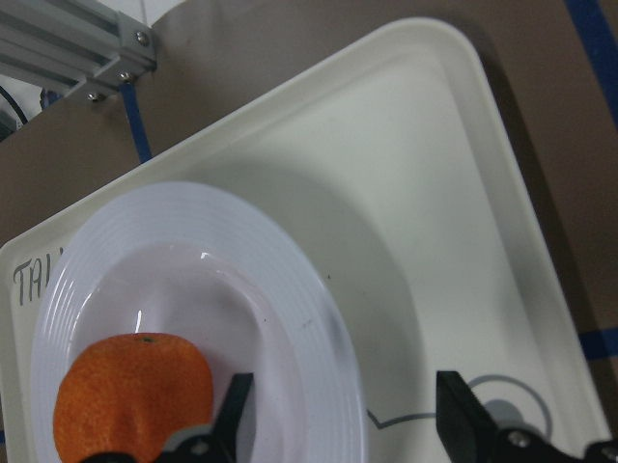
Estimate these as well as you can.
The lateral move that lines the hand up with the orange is 8.8 cm to the left.
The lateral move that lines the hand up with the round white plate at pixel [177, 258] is 8.3 cm to the left.
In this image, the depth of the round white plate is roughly 24.0 cm.
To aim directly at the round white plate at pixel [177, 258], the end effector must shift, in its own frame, up.
